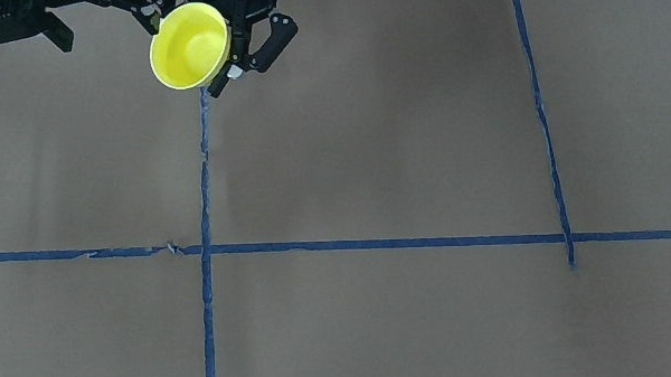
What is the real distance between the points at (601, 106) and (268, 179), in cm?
41.2
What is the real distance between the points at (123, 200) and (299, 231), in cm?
19.7
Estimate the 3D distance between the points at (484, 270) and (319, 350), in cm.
20.4
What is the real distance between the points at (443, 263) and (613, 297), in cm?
18.6
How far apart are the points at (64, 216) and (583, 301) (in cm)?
56.8
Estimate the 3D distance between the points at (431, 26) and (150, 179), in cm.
39.9
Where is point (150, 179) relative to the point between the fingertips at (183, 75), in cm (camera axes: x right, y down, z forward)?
-4.8, 10.6, 10.8
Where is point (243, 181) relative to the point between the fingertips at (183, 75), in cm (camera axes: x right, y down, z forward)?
5.6, 10.8, 11.0
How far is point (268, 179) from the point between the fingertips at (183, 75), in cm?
17.5
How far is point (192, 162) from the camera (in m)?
0.877
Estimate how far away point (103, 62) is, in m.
0.924
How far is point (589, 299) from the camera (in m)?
0.830
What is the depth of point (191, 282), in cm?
81.7
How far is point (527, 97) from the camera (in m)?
0.930
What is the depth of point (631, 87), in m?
0.942
